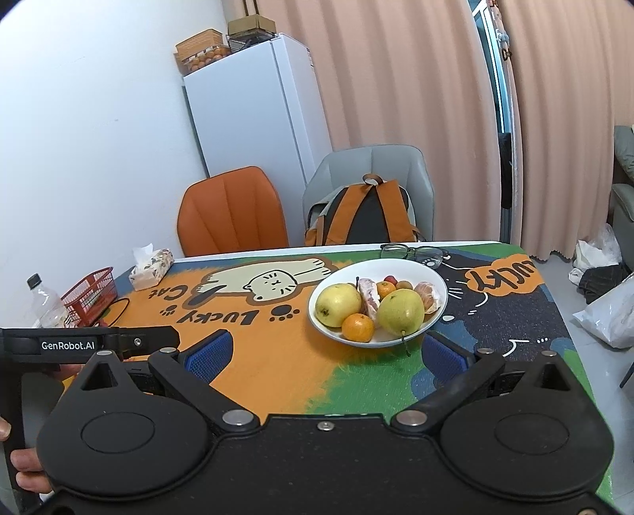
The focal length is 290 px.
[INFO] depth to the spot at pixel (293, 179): 1269 millimetres.
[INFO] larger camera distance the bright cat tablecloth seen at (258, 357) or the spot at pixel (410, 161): The spot at pixel (410, 161).
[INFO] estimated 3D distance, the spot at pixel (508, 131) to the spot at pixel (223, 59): 1593 millimetres.
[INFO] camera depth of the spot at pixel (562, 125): 1124 millimetres.
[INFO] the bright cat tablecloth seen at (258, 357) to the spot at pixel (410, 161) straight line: 764 millimetres.
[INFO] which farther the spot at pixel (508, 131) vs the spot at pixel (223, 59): The spot at pixel (508, 131).
